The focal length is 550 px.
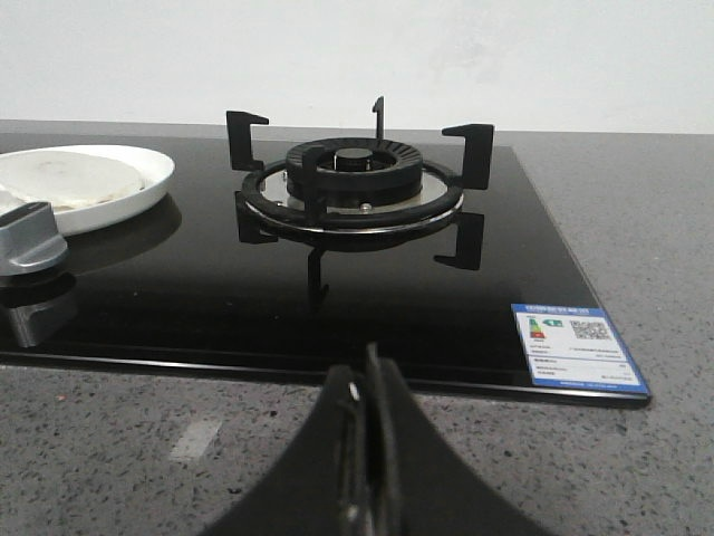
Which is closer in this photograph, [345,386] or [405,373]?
[345,386]

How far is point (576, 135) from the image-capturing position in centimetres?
63.1

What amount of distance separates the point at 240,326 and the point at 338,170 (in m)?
0.186

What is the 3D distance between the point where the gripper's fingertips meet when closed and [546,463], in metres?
0.116

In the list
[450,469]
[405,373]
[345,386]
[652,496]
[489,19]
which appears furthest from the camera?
[489,19]

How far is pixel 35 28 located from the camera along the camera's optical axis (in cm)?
70.2

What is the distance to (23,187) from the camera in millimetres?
447

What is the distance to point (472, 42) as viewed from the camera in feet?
2.153

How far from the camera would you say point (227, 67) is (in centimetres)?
69.9

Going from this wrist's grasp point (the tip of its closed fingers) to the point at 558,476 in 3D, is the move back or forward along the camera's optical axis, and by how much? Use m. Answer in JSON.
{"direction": "forward", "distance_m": 0.079}

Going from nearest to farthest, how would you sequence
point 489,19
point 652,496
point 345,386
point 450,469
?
point 450,469
point 345,386
point 652,496
point 489,19

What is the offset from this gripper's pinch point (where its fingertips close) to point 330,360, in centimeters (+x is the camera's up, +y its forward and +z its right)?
(-1.5, 13.1, -1.3)

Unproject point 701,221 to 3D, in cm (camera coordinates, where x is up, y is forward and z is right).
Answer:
(2.5, 41.0, 25.7)

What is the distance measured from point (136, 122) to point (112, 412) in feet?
1.978

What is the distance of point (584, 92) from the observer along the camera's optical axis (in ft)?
2.197

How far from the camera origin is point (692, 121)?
0.671m

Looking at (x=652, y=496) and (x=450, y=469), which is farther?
(x=652, y=496)

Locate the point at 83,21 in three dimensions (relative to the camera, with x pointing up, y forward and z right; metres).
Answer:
(0.291, 0.692, -0.337)

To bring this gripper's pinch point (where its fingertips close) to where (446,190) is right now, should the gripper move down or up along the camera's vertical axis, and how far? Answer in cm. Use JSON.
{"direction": "up", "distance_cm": 8.1}

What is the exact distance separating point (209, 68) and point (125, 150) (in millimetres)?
239

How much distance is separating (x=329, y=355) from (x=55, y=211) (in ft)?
0.734

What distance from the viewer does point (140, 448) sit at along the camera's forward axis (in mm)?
208

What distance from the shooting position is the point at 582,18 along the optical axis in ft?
2.075

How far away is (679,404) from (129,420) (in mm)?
224

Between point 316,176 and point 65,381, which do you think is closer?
point 65,381

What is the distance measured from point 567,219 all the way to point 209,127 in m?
0.451

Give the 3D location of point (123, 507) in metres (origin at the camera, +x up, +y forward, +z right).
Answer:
(-0.084, 0.185, -0.077)
